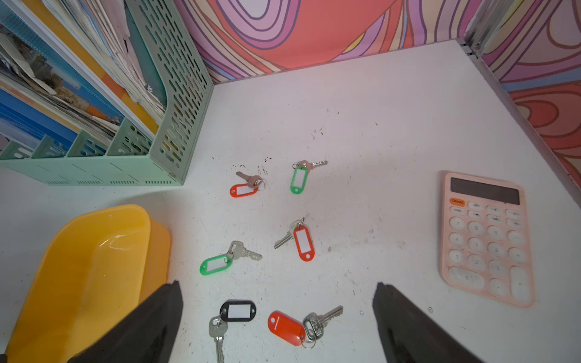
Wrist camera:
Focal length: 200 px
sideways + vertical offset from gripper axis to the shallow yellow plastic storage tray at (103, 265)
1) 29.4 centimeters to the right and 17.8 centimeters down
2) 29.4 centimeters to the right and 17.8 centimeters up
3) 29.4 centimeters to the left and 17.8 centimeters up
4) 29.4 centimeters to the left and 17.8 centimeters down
4
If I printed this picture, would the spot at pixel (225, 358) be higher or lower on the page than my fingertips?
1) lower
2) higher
1
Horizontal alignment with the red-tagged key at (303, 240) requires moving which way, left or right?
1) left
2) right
2
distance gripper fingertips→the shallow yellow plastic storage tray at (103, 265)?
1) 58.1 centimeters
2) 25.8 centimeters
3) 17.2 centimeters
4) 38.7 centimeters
4
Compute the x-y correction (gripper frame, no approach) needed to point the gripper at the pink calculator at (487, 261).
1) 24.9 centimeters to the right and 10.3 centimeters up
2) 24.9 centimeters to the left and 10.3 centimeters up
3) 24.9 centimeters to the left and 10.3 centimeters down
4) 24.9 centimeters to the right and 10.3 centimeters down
4
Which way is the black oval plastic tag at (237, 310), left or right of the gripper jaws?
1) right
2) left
2
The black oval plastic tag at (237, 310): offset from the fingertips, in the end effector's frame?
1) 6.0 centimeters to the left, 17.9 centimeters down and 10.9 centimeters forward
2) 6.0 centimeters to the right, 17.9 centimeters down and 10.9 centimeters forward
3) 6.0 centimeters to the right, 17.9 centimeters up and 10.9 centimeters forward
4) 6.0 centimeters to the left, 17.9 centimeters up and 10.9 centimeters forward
1
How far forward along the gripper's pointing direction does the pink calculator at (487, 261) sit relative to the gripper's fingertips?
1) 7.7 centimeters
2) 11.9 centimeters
2
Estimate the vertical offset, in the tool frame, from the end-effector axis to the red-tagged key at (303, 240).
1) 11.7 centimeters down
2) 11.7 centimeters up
1
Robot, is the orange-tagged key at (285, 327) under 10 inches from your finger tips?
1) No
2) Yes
2
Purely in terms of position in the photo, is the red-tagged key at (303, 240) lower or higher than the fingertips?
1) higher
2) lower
1
